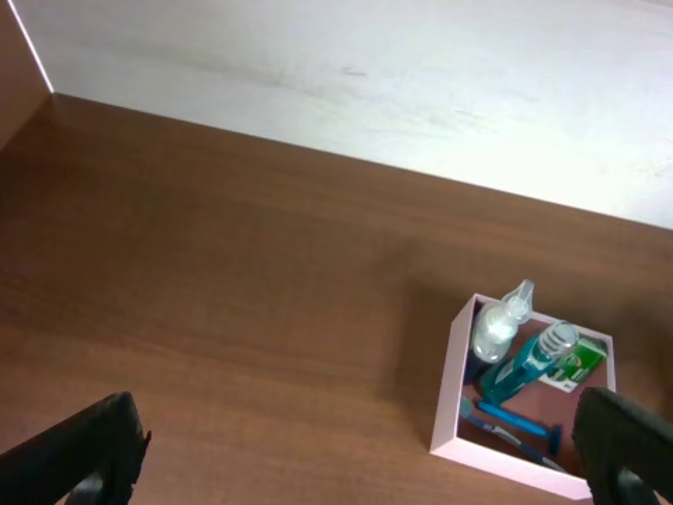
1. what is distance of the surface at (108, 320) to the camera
61.0 cm
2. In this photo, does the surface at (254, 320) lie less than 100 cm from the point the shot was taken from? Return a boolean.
true
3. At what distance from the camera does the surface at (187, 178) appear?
75.7 cm
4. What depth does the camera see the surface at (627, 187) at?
76.6 cm
